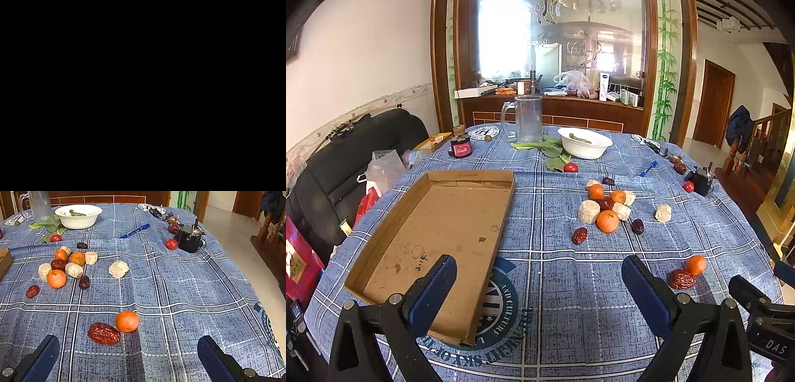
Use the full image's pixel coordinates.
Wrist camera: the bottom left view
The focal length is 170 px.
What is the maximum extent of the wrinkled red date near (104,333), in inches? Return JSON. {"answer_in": 1.8}
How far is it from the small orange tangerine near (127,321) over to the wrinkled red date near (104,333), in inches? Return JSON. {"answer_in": 1.4}
